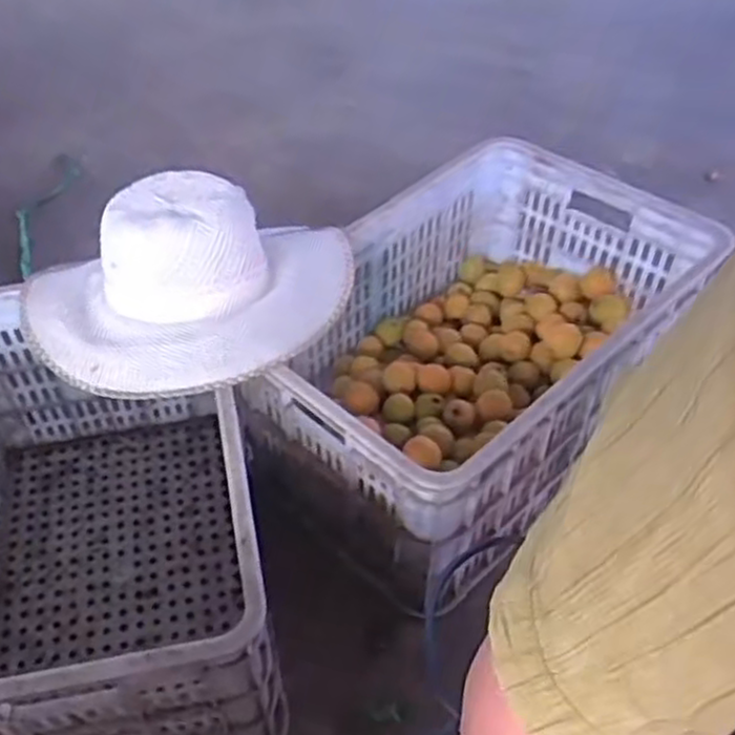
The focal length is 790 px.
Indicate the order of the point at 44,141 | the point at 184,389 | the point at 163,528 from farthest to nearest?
the point at 44,141 → the point at 163,528 → the point at 184,389

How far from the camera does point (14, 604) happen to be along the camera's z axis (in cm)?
92.3

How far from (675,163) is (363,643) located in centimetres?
131.0

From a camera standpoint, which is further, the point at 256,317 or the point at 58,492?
the point at 58,492

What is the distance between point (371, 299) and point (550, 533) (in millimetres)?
869

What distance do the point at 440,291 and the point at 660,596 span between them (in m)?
1.019

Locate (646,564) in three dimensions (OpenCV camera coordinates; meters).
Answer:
(0.077, 0.055, 0.221)

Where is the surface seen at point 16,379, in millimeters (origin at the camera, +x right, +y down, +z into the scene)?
(-475, 16, 1031)

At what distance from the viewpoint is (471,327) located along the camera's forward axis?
1137 mm

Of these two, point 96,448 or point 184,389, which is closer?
point 184,389

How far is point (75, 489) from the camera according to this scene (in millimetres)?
1051

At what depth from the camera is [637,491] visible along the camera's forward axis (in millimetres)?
222

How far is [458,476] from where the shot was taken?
739 mm

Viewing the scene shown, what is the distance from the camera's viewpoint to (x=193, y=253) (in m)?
0.841

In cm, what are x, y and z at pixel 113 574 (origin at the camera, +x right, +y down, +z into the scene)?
(-32.2, 26.3, 95.4)

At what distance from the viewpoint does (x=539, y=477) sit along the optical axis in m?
0.935

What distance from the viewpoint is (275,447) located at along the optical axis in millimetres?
967

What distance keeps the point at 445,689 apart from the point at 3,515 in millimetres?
626

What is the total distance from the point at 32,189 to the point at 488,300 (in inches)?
38.10

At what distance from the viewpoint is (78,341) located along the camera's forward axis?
34.09 inches

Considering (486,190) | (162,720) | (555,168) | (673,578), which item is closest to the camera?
(673,578)

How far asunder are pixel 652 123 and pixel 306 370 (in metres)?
1.085

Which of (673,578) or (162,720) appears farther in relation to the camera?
(162,720)
